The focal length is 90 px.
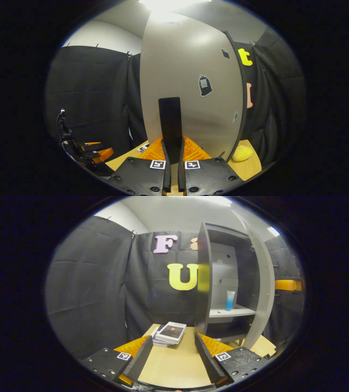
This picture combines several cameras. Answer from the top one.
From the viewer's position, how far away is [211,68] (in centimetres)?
14.2

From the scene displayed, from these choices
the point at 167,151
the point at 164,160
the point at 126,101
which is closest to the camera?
the point at 164,160

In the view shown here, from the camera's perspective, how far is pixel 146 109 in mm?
129

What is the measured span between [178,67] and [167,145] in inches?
5.70

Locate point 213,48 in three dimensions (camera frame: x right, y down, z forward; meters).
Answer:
(0.079, -0.115, 0.140)

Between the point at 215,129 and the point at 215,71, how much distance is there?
126mm

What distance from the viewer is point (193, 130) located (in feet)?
0.48

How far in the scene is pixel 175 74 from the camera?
0.454 feet

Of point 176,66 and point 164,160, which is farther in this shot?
point 176,66

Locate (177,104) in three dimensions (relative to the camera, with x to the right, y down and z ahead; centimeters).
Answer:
(0.4, 1.0, 12.5)

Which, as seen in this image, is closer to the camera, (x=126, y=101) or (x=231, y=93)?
(x=231, y=93)

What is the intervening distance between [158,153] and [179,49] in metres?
0.19

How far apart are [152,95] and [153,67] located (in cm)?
5.0

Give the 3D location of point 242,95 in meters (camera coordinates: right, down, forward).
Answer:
(0.137, -0.007, 0.137)

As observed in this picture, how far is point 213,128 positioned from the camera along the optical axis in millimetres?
146

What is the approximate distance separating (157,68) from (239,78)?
6.33 inches

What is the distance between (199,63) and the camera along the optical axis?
5.58 inches

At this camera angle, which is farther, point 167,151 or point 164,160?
point 167,151

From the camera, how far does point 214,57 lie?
0.14m

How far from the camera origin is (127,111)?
2.545 feet

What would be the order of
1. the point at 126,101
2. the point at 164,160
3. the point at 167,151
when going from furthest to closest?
the point at 126,101, the point at 167,151, the point at 164,160

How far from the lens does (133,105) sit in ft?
2.50

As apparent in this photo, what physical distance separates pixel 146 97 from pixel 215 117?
12.7cm
